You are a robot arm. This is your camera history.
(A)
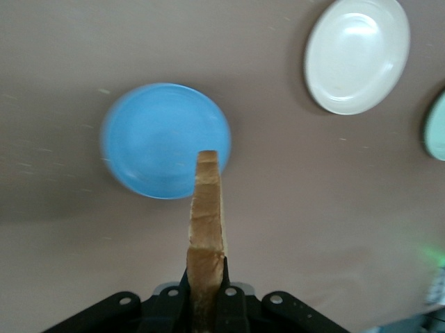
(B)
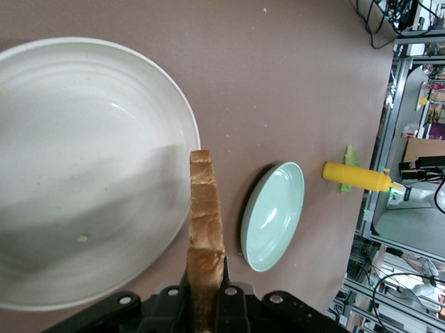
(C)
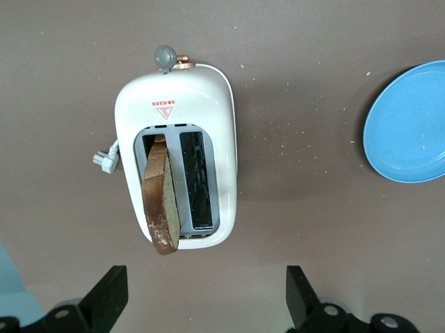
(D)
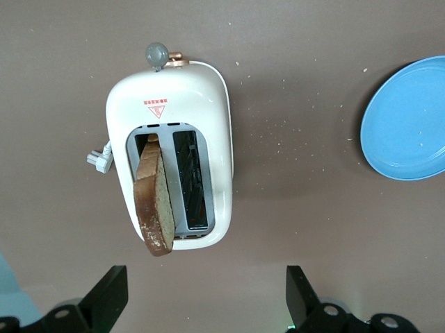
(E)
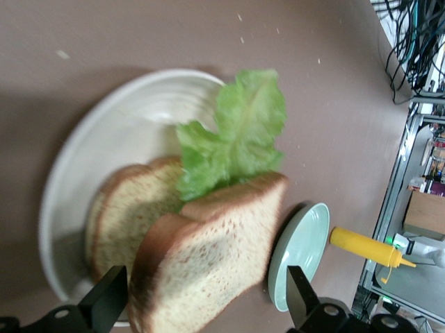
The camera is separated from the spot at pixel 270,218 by 22 centimetres.
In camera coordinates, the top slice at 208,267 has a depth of 17 centimetres.
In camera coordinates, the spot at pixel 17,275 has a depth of 16 centimetres.
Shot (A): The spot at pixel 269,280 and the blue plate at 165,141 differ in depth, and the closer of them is the blue plate at 165,141.
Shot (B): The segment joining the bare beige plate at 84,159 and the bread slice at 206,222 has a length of 13 centimetres.
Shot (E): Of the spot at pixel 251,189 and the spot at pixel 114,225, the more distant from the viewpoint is the spot at pixel 251,189.
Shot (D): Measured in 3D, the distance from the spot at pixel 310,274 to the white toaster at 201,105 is 47 centimetres.
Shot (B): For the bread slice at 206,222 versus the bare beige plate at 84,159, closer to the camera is the bread slice.
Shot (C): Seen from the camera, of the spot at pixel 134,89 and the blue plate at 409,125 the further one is the blue plate at 409,125.
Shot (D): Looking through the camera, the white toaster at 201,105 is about 27 centimetres away.
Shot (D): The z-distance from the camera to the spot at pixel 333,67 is 41 centimetres.
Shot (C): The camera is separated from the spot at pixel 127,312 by 64 centimetres.
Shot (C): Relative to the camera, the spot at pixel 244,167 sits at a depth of 48 centimetres.
